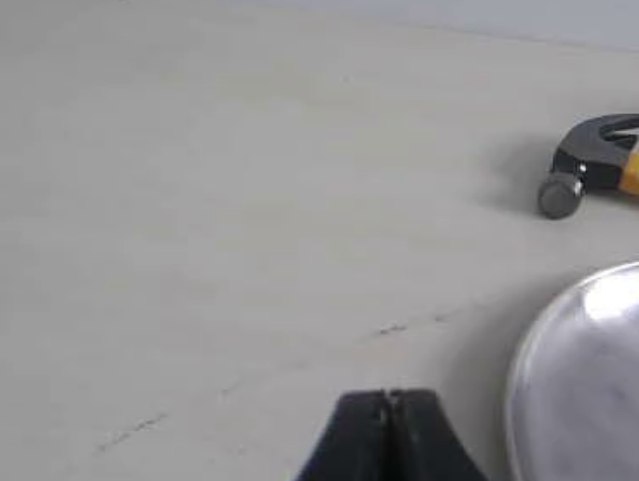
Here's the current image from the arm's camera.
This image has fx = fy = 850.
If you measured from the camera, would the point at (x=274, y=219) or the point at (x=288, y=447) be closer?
the point at (x=288, y=447)
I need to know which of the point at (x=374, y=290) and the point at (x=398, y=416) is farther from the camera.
the point at (x=374, y=290)
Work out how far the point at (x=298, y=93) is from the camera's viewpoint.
approx. 575 mm
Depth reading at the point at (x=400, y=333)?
approx. 386 mm
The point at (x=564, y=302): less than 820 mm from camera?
yes
